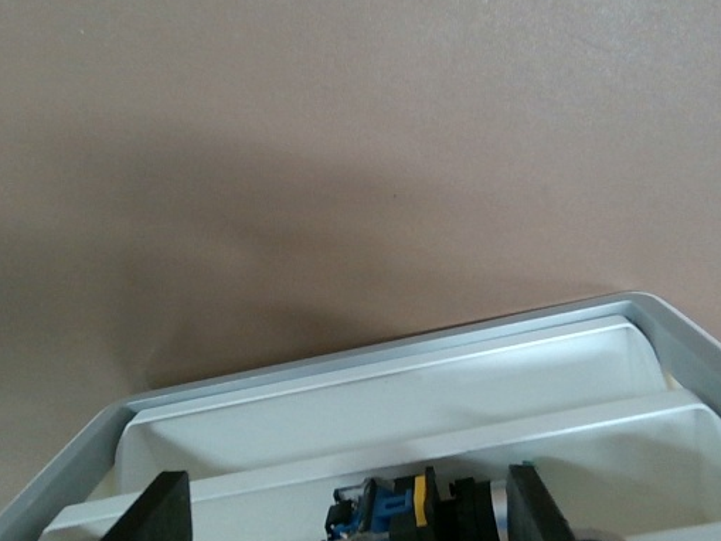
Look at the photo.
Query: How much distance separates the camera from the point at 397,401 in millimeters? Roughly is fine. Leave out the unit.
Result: 259
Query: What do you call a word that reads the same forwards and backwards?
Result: A palindrome
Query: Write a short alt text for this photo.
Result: A robot gripper reaches over a small black, blue and yellow part in a white tray with a grey rim, on a brown surface.
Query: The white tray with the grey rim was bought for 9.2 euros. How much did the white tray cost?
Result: The white tray cost 9.2 euros.
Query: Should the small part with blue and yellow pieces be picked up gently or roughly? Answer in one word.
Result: Gently
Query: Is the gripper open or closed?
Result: Open, fingers apart
